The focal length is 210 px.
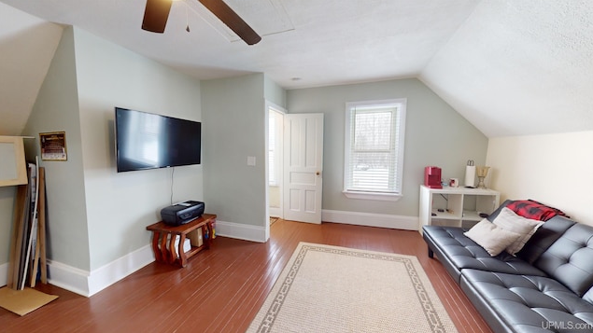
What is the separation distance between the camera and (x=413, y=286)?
2036mm

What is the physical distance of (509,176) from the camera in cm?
271

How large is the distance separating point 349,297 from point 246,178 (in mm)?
1994

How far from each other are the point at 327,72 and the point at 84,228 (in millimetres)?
3254

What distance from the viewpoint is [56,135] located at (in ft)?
6.39

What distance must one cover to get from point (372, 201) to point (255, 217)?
2.02 metres

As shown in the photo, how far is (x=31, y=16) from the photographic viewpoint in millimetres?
1649

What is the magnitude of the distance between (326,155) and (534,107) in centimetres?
254

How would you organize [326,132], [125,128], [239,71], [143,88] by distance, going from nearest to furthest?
[125,128] → [143,88] → [239,71] → [326,132]

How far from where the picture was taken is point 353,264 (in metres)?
2.44

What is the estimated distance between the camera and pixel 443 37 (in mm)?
2039

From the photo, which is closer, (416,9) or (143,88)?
(416,9)

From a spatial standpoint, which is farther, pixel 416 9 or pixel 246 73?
pixel 246 73

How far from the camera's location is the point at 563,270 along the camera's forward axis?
157 cm

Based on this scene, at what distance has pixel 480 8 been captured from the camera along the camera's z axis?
1570 millimetres

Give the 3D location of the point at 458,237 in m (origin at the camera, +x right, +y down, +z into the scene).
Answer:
(1.76, 0.77, 2.27)

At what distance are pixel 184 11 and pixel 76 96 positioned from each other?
125cm

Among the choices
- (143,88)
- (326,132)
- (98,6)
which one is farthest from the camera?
(326,132)

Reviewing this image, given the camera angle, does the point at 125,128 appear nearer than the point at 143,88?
Yes

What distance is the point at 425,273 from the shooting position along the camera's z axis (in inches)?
88.3

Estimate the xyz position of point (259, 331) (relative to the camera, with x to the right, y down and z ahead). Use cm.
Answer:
(-28, 123, 154)

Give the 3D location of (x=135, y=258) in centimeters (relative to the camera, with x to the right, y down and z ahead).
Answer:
(-181, 104, 235)

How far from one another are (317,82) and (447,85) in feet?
6.03
